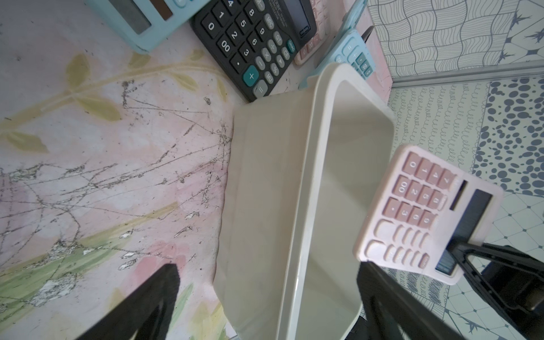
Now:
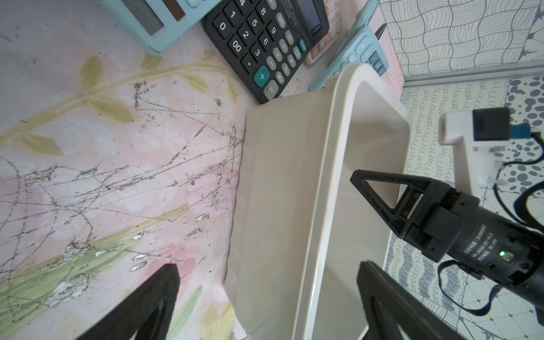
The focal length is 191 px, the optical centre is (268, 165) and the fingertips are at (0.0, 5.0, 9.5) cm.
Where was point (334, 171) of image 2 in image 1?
[316, 167]
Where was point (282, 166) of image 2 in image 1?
[269, 163]
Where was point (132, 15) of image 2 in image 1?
[119, 14]
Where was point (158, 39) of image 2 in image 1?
[145, 38]
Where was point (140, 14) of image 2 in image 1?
[127, 13]
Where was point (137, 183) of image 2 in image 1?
[126, 181]
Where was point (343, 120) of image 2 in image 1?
[324, 118]
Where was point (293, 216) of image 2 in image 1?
[279, 211]
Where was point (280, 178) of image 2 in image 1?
[267, 175]
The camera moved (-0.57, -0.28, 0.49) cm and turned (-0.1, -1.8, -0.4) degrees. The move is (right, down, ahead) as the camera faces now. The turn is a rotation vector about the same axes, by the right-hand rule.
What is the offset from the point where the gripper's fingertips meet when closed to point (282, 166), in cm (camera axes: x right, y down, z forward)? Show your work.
Same point in image 1: (269, 163)
Lens distortion: small
Corrected for the turn = (269, 163) rotated by (0.1, 1.8, 0.4) degrees = (275, 163)
Shift in x = 275 - 282 = -7 px, too small to triangulate
Depth by eye ≈ 17.9 cm
Right of the camera = (x - centre x) · depth / focal length = (282 - 268) · 17.9 / 191 = 1.3 cm
Down from the camera = (y - centre y) · depth / focal length = (166 - 165) · 17.9 / 191 = 0.1 cm
From the fingertips = (right, down, depth) - fingertips = (1.3, 0.1, 17.9) - (0.0, 5.0, 9.5) = (1.3, -4.9, 8.4) cm
Between the fingers? no
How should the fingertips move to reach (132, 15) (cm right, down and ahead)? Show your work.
Same point in image 1: (119, 14)
Lens distortion: small
Corrected for the turn = (119, 14) rotated by (0.1, 1.8, 0.4) degrees = (129, 16)
Shift in x = 129 - 132 = -3 px, too small to triangulate
Depth by eye ≈ 13.2 cm
Right of the camera ≈ -9.4 cm
Down from the camera ≈ -9.8 cm
From the fingertips = (right, down, depth) - fingertips = (-9.4, -9.8, 13.2) - (0.0, 5.0, 9.5) = (-9.4, -14.8, 3.7) cm
Between the fingers? no
